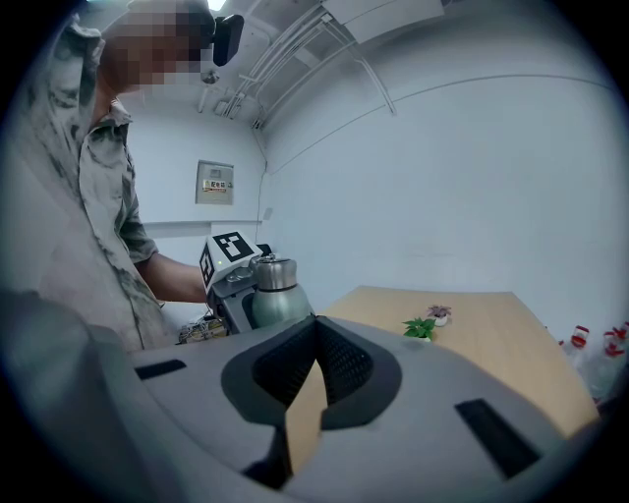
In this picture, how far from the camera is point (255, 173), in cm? 200.0cm.
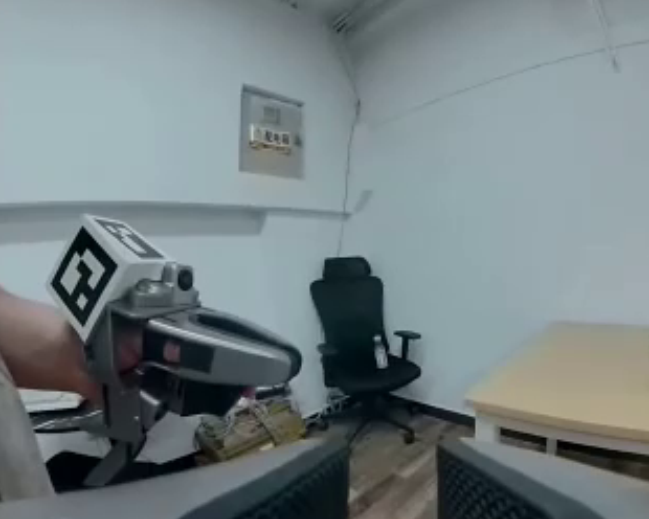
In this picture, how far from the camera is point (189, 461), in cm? 171.7cm.
